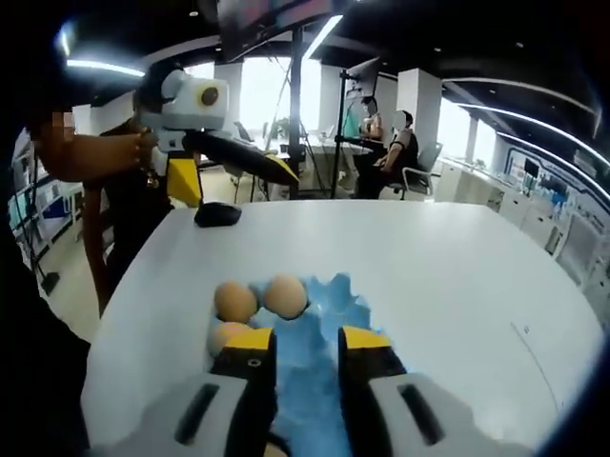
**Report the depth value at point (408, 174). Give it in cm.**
173.0 cm

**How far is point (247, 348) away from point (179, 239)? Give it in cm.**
31.6 cm

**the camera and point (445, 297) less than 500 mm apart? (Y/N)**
Y

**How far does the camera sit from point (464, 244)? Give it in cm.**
34.9 cm

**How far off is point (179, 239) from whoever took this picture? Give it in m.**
0.315 m

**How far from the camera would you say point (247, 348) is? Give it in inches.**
3.2 in

